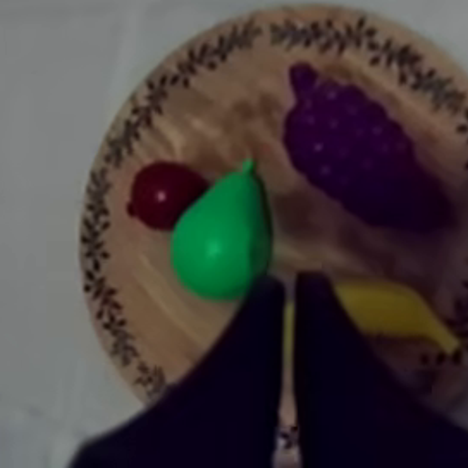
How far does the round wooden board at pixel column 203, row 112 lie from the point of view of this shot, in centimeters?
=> 46.2 cm.
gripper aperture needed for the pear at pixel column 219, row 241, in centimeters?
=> 7.2 cm.
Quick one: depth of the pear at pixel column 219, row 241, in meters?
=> 0.384 m.
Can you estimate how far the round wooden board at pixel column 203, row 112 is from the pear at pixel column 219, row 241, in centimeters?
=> 11.3 cm.
